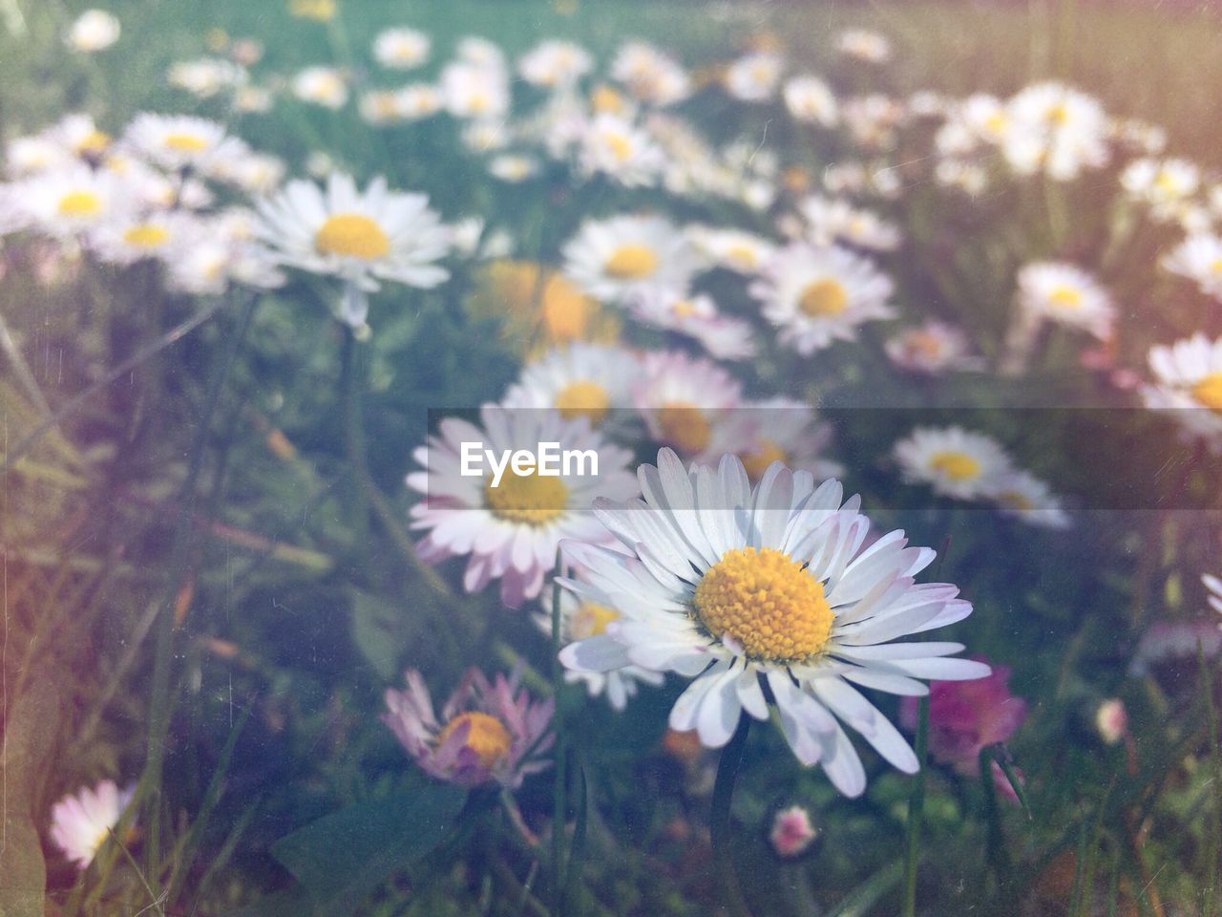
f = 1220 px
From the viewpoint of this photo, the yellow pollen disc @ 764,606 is 7.4 cm away.
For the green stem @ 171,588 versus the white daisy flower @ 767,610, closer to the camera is the white daisy flower.
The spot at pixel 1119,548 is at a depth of 11.4 cm.
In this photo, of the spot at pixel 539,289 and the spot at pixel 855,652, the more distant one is the spot at pixel 539,289.
